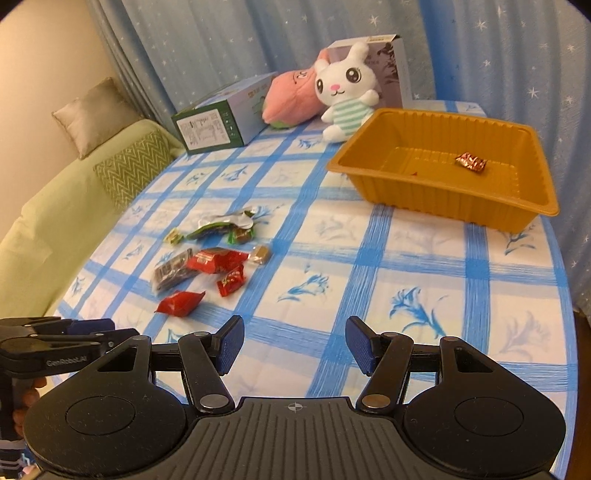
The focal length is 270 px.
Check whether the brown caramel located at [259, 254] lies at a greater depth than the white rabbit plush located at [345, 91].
no
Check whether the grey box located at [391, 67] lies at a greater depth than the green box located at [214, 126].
no
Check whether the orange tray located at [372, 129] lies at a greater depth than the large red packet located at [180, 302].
yes
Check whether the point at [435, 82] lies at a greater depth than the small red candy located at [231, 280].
yes
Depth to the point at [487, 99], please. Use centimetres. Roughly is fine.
approximately 48 centimetres
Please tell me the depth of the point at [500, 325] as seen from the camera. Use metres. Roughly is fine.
approximately 0.20 metres
